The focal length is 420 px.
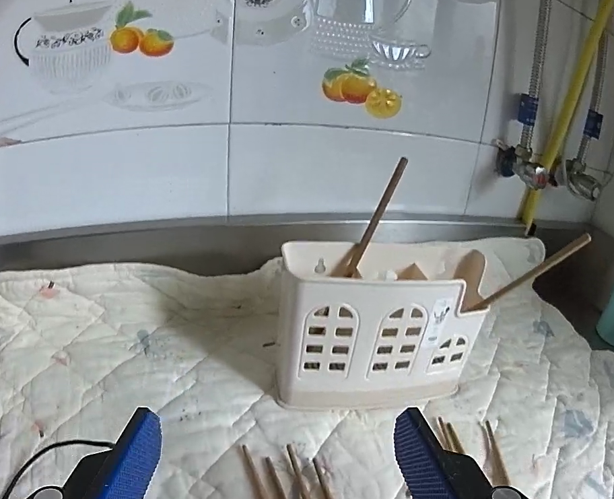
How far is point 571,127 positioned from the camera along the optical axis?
53.0cm

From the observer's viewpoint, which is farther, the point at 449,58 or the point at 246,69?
the point at 449,58

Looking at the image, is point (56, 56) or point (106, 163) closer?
point (56, 56)

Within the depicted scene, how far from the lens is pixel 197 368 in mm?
398

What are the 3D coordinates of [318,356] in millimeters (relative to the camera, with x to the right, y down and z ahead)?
(10, 90, 342)

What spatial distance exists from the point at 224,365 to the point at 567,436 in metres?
0.378

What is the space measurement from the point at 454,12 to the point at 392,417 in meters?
0.469

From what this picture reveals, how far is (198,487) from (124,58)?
40.6 centimetres

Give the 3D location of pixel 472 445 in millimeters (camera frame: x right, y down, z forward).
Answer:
(159, 177, 336)

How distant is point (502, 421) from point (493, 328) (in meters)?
0.170

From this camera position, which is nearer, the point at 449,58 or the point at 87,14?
the point at 87,14

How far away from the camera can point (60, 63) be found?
13.45 inches

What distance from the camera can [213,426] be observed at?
1.091 ft

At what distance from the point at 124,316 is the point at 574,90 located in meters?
0.657

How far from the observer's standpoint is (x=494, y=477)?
0.994 ft

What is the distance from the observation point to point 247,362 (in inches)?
16.27

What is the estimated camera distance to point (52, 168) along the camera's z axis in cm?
38.7

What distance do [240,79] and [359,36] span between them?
0.459 ft

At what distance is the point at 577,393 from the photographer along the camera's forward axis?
402mm

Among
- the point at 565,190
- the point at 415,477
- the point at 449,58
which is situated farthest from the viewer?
the point at 565,190

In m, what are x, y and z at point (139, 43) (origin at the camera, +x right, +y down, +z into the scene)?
(-0.163, -0.215, 0.360)

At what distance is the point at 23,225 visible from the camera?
1.317 feet

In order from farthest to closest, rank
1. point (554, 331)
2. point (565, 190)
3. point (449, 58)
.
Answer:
point (565, 190) → point (554, 331) → point (449, 58)
